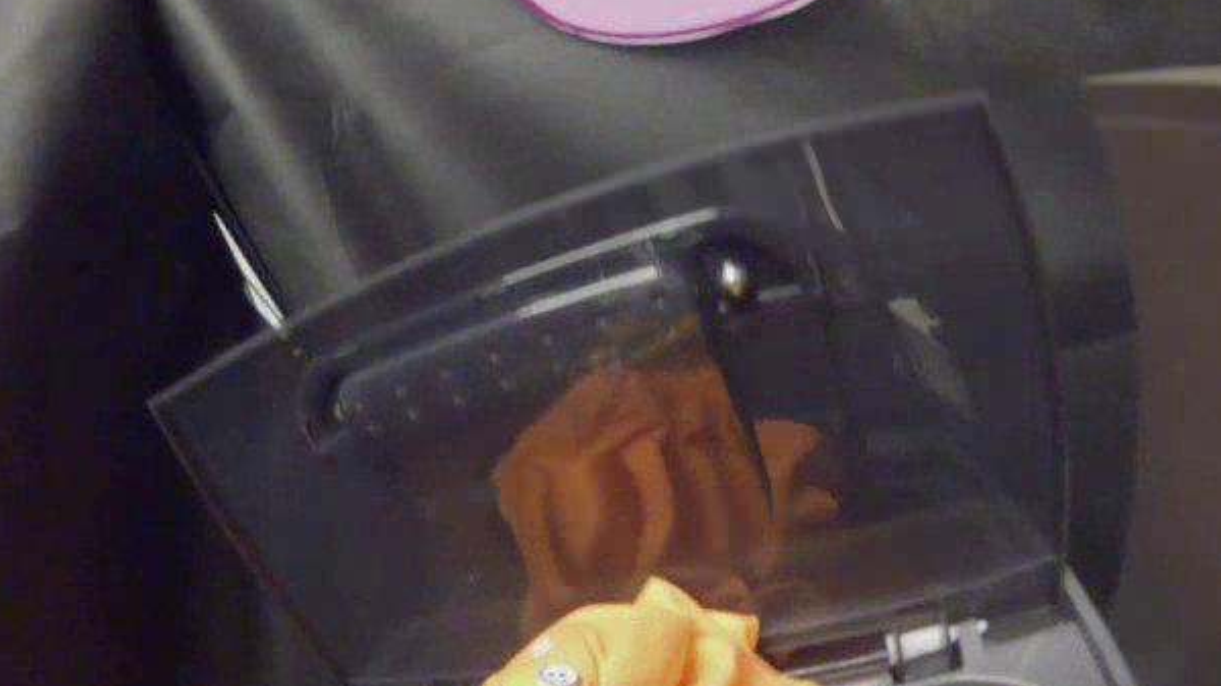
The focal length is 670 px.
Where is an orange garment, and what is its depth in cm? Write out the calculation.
Position in the image: (627, 475)
Edge pixels: (499, 508), (814, 470)
Size in pixels = √((814 − 499)² + (508 − 470)²) = 317 px
True size ≈ 11.4 cm
Depth = focal length × true size ÷ size in pixels = 670 × 11.4 ÷ 317 = 24.1 cm
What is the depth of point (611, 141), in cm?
41.7
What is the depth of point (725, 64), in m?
0.365
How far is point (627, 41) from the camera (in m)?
0.372
